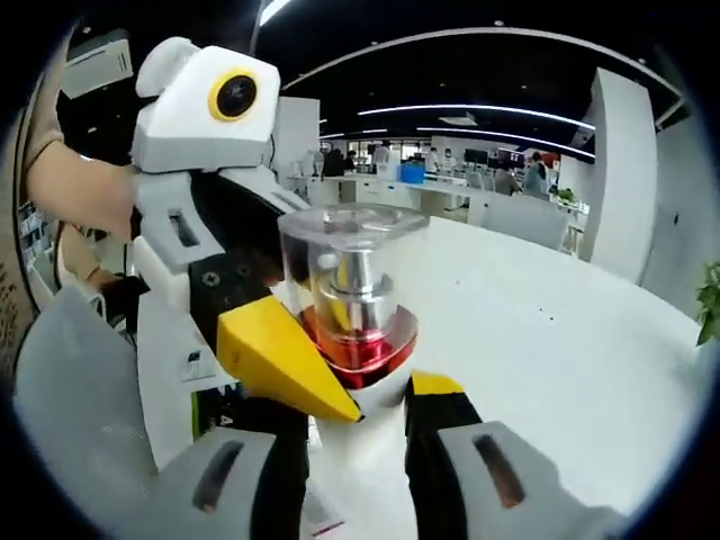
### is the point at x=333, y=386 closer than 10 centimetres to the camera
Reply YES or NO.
YES

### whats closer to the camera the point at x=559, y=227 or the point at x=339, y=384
The point at x=339, y=384

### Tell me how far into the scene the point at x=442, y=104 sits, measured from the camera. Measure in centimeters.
About 371.2 centimetres

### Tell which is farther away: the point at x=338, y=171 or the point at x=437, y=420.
The point at x=338, y=171

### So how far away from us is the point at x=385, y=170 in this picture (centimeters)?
About 282.4 centimetres

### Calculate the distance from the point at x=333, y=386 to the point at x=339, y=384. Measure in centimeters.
About 0.2 centimetres

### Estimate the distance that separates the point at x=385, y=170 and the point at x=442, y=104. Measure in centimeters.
About 264.4 centimetres

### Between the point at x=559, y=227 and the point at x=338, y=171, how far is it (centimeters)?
About 331.1 centimetres

